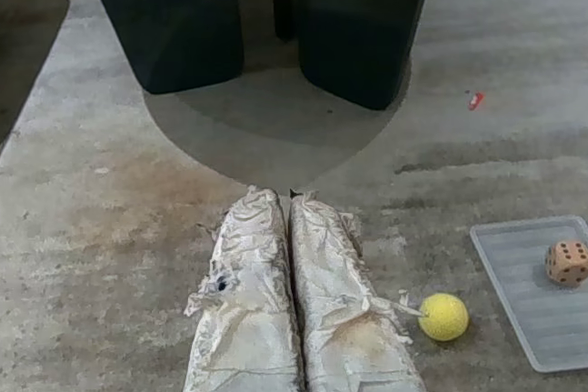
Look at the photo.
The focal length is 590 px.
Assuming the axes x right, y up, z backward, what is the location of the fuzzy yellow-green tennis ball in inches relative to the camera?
(11.2, -3.8, -31.3)
